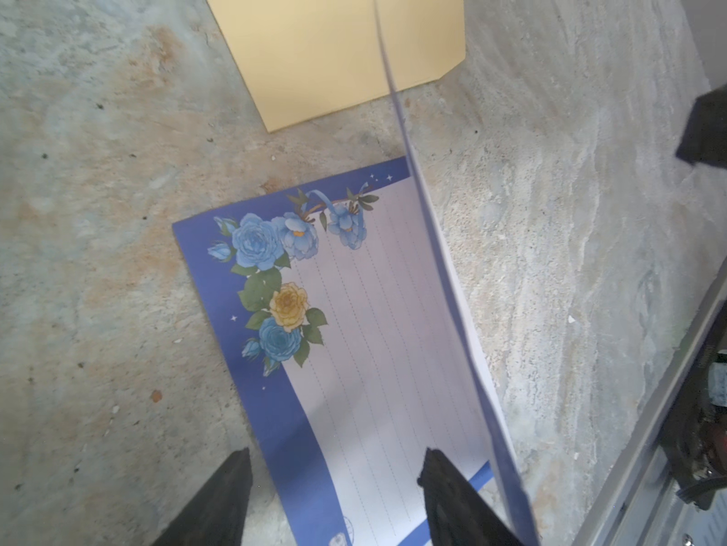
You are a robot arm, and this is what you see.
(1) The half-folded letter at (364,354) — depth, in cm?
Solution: Depth: 14.1cm.
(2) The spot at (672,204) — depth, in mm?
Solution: 322mm from the camera.
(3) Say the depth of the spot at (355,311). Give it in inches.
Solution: The spot at (355,311) sits about 5.6in away.
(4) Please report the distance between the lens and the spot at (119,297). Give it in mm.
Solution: Maybe 99mm.
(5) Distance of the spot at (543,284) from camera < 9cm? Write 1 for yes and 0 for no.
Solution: 0
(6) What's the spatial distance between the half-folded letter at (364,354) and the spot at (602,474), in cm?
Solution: My estimate is 20.7cm.
